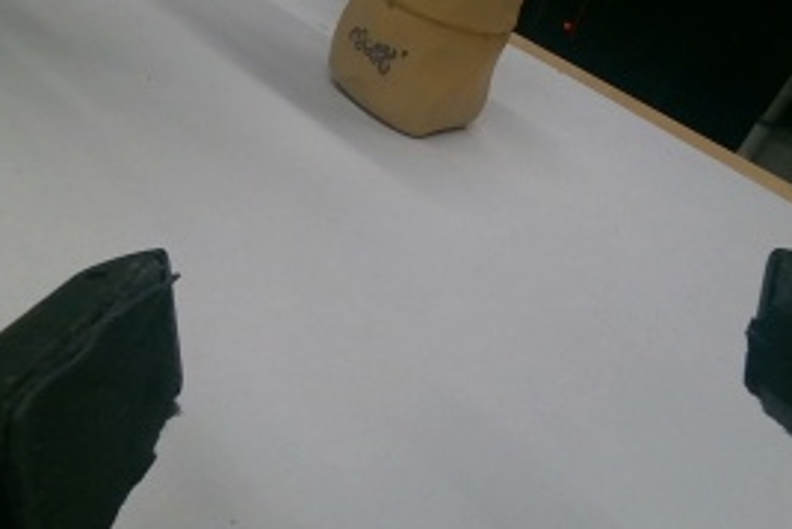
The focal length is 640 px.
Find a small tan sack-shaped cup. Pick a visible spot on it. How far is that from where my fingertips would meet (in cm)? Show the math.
Where the fingertips would meet: at (460, 271), depth ≈ 11.2 cm
Small tan sack-shaped cup: at (421, 33), depth ≈ 28.9 cm
Forward = object depth - fingertip depth = 28.9 - 11.2 = 17.7 cm
Right of the fingertips ≈ -0.4 cm
Down from the fingertips ≈ -9.6 cm
Straight-line distance = √(forward² + right² + down²) = √(17.7² + (-0.4)² + (-9.6)²) = 20.1 cm
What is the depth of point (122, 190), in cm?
22.2
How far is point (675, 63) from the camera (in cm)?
165.4
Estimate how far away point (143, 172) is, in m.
0.23
